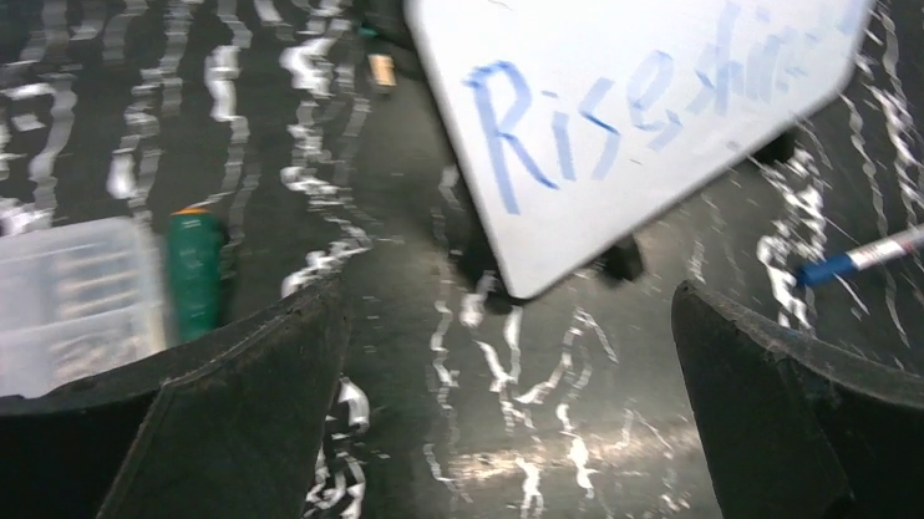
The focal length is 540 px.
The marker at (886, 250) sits 37.3 centimetres from the gripper's fingertips.
